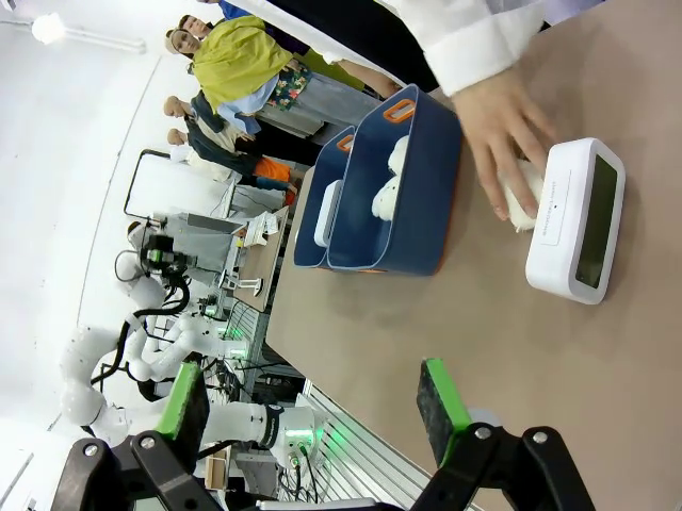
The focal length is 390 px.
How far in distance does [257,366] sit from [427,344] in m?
1.75

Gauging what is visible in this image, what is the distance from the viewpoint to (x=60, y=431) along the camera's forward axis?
11.793ft

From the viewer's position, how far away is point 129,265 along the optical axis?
3.037ft

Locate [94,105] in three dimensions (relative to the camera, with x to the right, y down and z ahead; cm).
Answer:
(-293.4, -186.7, 367.3)

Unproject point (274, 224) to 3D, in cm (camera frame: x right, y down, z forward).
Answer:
(-39.7, -23.1, 226.1)

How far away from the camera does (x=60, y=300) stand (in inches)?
150.76

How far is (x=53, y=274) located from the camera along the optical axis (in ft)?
12.31

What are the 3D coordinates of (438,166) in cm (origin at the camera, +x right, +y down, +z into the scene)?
(13.4, -13.4, 51.6)

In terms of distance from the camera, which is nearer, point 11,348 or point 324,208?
point 324,208

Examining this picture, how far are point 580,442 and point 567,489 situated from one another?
0.28 meters

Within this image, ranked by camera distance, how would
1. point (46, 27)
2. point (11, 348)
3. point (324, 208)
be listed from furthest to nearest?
point (11, 348) > point (46, 27) > point (324, 208)

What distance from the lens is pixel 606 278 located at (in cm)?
28.6

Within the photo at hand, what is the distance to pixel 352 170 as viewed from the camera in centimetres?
67.1

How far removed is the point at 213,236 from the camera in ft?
8.71

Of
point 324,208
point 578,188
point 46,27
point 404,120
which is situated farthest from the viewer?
point 46,27

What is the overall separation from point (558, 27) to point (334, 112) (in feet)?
6.37

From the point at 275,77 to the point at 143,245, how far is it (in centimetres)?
153.8

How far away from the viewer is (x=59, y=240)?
3744mm

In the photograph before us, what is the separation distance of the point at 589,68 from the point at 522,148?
15.5 centimetres

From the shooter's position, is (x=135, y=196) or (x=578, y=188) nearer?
(x=578, y=188)

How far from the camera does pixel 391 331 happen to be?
59.9cm

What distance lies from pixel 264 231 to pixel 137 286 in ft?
4.87

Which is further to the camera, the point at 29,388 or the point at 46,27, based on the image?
the point at 29,388
